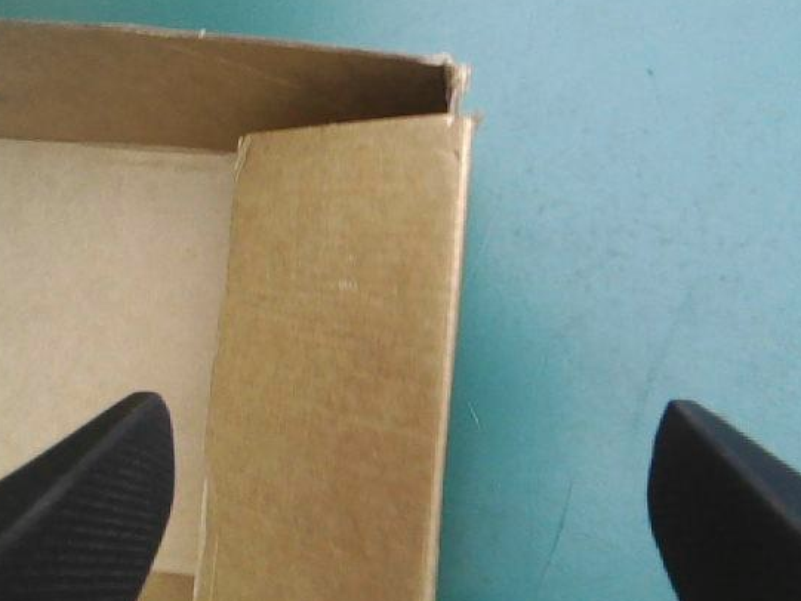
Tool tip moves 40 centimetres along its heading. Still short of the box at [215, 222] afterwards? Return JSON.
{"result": false}

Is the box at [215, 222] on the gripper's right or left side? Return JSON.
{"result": "left"}

